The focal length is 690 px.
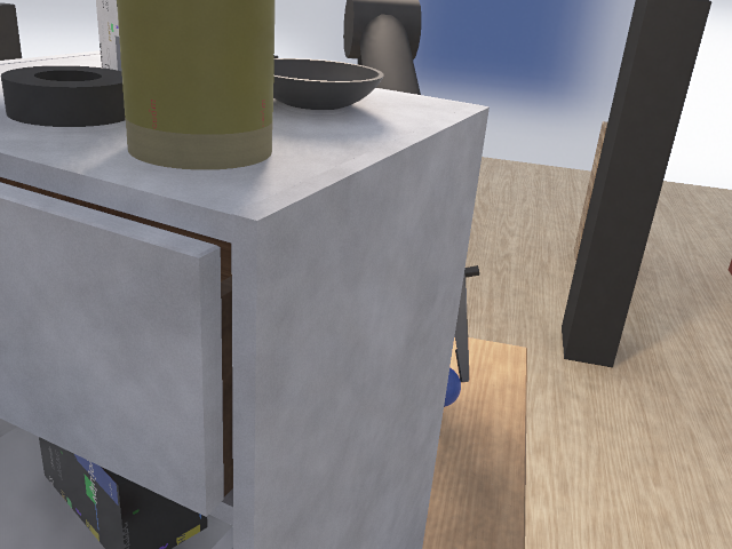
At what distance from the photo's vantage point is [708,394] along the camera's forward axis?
2369 mm

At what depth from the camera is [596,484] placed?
1905 mm

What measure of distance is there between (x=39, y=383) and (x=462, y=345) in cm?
41.0

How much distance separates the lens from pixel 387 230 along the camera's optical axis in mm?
350

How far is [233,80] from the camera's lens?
0.277 m

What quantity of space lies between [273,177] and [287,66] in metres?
0.191

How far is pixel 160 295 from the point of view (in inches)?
10.06

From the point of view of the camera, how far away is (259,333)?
0.847 ft

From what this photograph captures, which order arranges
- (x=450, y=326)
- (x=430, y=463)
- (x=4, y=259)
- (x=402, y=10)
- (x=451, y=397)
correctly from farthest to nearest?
1. (x=402, y=10)
2. (x=451, y=397)
3. (x=430, y=463)
4. (x=450, y=326)
5. (x=4, y=259)

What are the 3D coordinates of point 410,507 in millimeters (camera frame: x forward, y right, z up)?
(547, 35, -186)

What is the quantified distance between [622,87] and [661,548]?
1363 millimetres

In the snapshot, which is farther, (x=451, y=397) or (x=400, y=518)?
(x=451, y=397)

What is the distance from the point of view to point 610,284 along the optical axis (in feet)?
7.712

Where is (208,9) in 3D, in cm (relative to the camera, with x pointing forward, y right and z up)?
(26.1, -6.0, 10.1)

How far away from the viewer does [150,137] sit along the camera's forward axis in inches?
11.16

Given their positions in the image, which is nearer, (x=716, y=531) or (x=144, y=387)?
(x=144, y=387)

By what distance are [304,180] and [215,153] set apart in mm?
39
